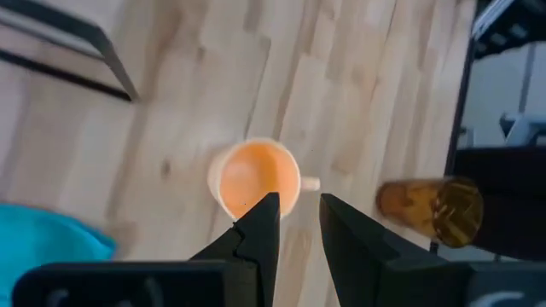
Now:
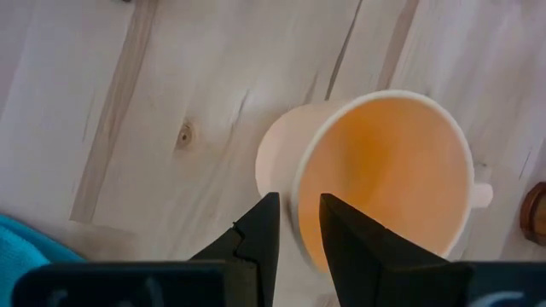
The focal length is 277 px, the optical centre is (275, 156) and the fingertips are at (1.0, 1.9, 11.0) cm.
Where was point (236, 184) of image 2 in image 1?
[197, 193]
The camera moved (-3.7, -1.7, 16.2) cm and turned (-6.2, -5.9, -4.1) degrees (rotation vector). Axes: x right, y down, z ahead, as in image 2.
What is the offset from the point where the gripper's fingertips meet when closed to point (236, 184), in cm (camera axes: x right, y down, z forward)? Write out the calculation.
In image 1: (197, 193)
Lens distortion: small
With the camera's turn undone = (197, 193) rotated by (6.2, 5.9, 4.1) degrees = (226, 158)
Shift in y = 158 - 184 = -26 px
Pixels from centre = 158 - 156 = 2 px
Depth = (focal length * move down - pixels from centre * move ahead) / shift = (277 * (-1.7) - 2 * 16.2) / (-26) = (-470.9 - 32.4) / (-26) = -503.3 / (-26) = 19.4 cm
Right of the camera = (x - centre x) * depth / focal length = (236 - 275) * 19.4 / 277 = -2.7 cm
Down from the camera = (y - centre y) * depth / focal length = (184 - 156) * 19.4 / 277 = 2.0 cm
From the fingertips = (right, down, depth) - fingertips = (-2.7, 2.0, 19.4) - (1.0, 1.9, 11.0) = (-3.7, 0.1, 8.4) cm
Between the fingers? no
